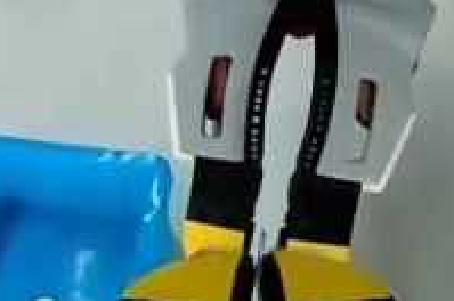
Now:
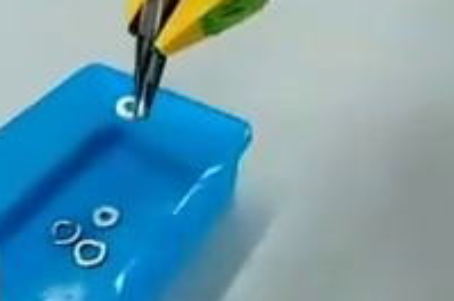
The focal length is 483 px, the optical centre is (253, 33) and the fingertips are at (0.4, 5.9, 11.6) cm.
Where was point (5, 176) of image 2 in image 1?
out of view
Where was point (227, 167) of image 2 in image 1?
[159, 210]
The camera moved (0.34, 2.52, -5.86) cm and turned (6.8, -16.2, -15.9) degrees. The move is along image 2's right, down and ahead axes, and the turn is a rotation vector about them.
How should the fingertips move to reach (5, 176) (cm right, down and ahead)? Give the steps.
Same point in image 1: out of view, so can't triangulate
Depth: about 24.5 cm
Right of the camera: about -14.4 cm
Down from the camera: about 8.3 cm
From the fingertips = (right, down, depth) - fingertips = (-14.4, 8.3, 24.5) - (0.4, 5.9, 11.6) = (-14.8, 2.4, 12.9) cm
Between the fingers? no
